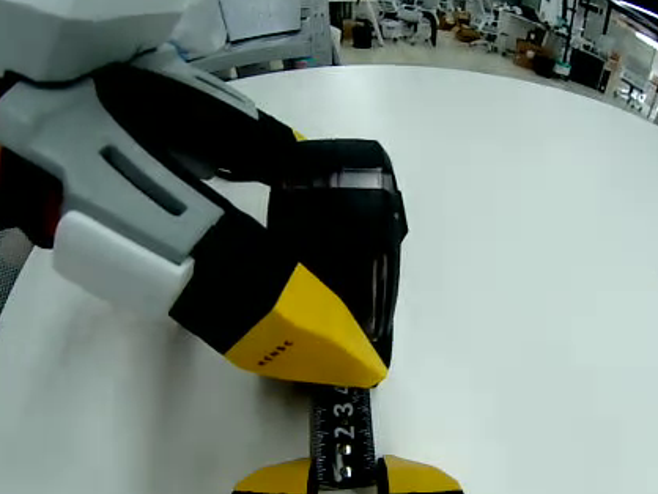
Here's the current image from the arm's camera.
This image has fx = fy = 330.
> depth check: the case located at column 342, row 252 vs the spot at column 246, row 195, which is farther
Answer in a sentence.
Of the case located at column 342, row 252 and the spot at column 246, row 195, the one with the larger depth is the spot at column 246, row 195.
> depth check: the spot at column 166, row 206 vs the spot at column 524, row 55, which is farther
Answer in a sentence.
Of the spot at column 166, row 206 and the spot at column 524, row 55, the one with the larger depth is the spot at column 524, row 55.
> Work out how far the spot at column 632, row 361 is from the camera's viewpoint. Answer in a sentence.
The depth of the spot at column 632, row 361 is 127 mm.
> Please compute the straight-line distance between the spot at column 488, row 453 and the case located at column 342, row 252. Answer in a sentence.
Taking depth into account, the spot at column 488, row 453 and the case located at column 342, row 252 are 107 mm apart.
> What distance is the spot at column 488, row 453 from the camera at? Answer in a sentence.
The estimated depth of the spot at column 488, row 453 from the camera is 110 mm.
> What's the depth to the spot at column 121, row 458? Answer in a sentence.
Relative to the camera, the spot at column 121, row 458 sits at a depth of 115 mm.
